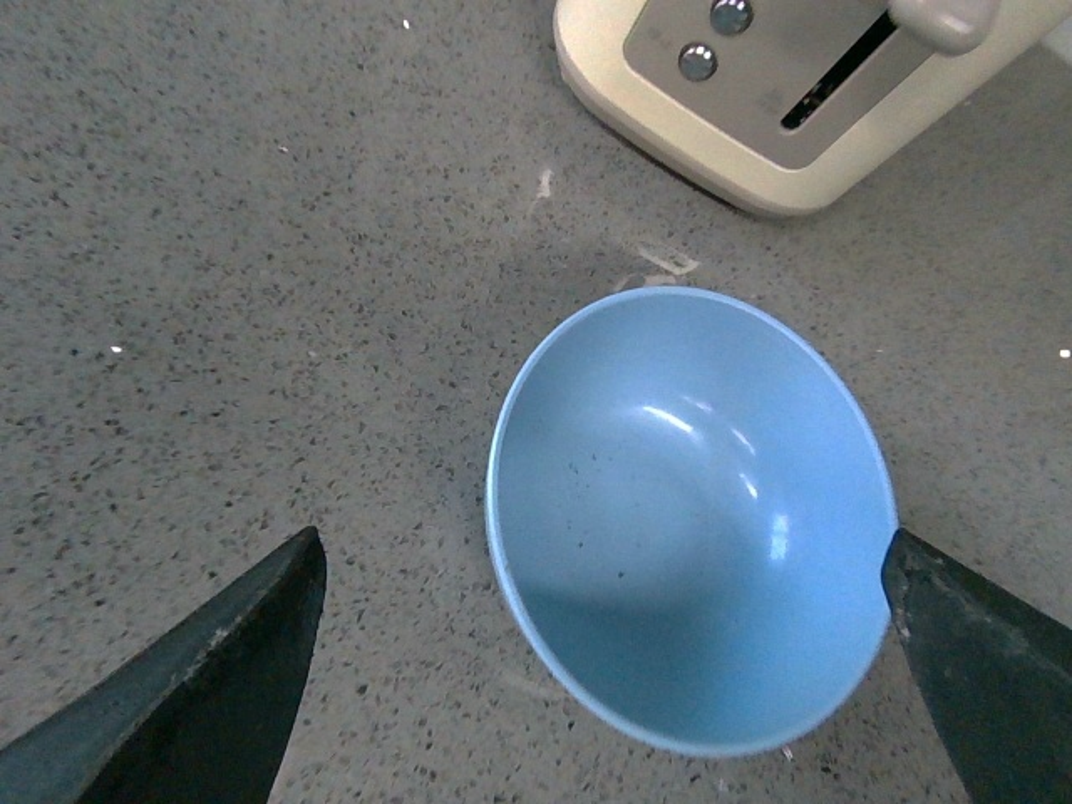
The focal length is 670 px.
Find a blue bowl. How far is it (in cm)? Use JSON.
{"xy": [694, 515], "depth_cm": 24.7}
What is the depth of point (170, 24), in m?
0.246
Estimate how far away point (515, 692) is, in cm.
21.1
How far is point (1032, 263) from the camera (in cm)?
36.8
